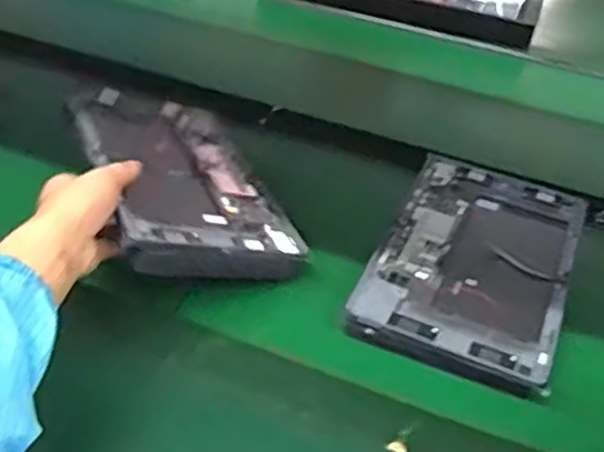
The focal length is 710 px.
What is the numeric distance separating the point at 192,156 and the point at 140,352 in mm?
219

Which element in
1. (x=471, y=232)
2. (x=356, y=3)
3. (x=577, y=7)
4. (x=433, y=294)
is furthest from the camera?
(x=577, y=7)

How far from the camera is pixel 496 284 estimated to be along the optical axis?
609mm

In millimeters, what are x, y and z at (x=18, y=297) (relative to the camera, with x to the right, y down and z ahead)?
(-167, 42, 427)

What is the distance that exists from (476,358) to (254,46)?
766 mm

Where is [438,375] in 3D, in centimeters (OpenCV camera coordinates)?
(10.5, 11.5, 54.2)

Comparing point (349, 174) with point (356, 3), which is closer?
point (349, 174)

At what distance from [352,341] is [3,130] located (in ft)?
1.496

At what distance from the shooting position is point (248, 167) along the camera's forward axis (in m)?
0.711

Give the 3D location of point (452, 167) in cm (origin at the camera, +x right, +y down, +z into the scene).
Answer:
(15.6, -6.1, 72.8)

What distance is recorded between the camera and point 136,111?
734 mm

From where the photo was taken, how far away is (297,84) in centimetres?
120.2

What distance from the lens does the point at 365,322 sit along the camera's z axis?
1.859 feet

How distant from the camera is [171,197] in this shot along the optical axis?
605 millimetres

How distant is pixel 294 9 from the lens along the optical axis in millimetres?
1115

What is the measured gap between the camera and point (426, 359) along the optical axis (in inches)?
21.65

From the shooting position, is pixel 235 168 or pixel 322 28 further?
pixel 322 28

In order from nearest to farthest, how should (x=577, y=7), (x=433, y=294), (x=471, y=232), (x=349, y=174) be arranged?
(x=433, y=294), (x=471, y=232), (x=349, y=174), (x=577, y=7)

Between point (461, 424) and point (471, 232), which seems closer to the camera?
point (461, 424)

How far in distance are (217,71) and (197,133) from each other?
517 millimetres

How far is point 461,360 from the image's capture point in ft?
1.798

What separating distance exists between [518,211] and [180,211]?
1.073 ft

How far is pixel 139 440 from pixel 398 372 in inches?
7.69
